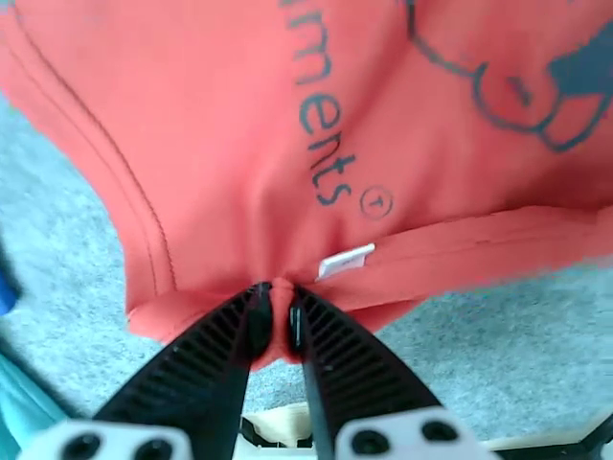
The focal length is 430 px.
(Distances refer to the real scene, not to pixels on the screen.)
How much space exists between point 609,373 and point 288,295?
0.18m

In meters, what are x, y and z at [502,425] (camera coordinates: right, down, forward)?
(0.110, 0.107, 0.234)

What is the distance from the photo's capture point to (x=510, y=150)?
0.14 m

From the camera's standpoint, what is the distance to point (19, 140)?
0.15 metres

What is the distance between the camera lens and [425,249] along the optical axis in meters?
0.15

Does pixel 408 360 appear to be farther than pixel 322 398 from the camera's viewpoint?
Yes

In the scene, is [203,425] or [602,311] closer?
[203,425]

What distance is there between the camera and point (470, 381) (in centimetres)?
21.7

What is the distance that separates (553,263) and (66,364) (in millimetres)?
216

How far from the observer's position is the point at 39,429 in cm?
21.2

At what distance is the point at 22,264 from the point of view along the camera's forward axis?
0.18 m

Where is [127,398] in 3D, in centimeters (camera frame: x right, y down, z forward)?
(-3.2, 3.3, 8.3)

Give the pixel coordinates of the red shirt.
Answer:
(288, 144)

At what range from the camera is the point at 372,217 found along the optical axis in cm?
15.0

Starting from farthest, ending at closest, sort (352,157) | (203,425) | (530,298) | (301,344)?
1. (530,298)
2. (352,157)
3. (301,344)
4. (203,425)

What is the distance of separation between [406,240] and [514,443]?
0.558 feet

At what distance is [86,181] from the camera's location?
0.529 feet

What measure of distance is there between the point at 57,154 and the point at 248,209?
7.2 centimetres
